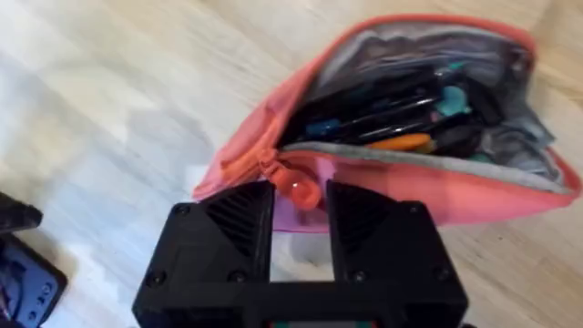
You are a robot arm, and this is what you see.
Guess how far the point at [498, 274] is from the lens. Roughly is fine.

Depth: 0.26 m.

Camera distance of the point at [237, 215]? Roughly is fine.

Around 0.14 m.

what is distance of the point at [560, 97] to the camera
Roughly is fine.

The point at [560, 97] sits about 0.23 m away.

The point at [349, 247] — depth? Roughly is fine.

Close to 0.12 m.

